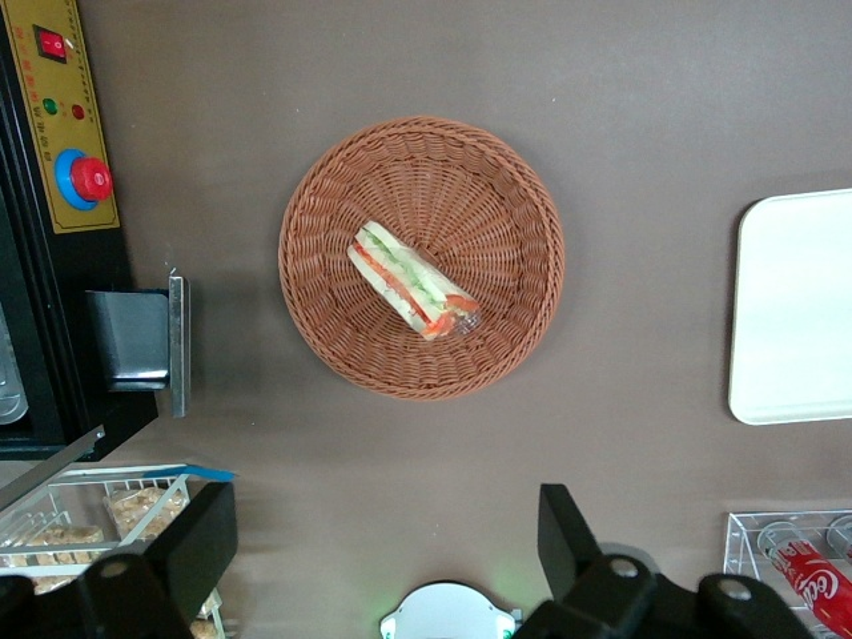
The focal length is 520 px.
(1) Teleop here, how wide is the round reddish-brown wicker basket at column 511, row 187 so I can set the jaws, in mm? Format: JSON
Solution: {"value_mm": 292}
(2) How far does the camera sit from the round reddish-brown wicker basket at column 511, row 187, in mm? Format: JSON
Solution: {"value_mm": 518}
